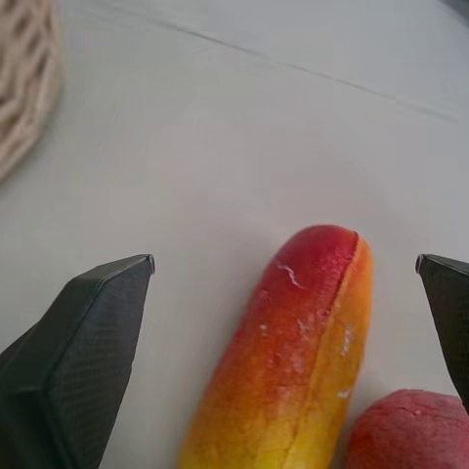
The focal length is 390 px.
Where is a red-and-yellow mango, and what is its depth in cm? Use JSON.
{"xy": [272, 410], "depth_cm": 11.0}
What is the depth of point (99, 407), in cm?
6.8
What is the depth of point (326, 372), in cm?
11.9
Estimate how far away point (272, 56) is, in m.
0.269
